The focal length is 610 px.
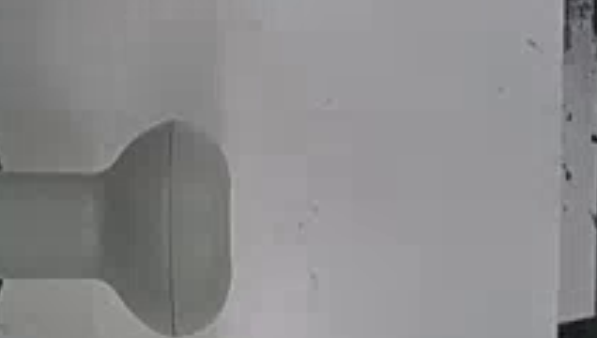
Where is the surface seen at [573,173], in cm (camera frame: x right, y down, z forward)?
(73.4, 1.8, 181.7)

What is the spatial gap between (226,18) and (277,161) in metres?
0.08

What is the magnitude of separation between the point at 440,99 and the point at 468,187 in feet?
0.19

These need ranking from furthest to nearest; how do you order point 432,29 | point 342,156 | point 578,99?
1. point 578,99
2. point 432,29
3. point 342,156

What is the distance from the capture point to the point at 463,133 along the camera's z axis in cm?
40.4

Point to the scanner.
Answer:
(178,229)

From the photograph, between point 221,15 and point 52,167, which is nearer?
point 52,167

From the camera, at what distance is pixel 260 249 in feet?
1.03

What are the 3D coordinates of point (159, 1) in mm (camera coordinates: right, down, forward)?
(-65, -78, 284)

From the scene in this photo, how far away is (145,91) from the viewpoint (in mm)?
279

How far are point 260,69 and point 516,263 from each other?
232 millimetres

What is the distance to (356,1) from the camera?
0.35 m

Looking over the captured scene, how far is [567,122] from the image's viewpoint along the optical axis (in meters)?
1.80

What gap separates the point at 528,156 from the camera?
0.44 m

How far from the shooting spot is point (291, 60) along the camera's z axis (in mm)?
328

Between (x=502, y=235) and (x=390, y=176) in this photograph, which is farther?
(x=502, y=235)

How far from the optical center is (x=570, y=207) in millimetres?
1808

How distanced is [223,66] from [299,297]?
127 millimetres
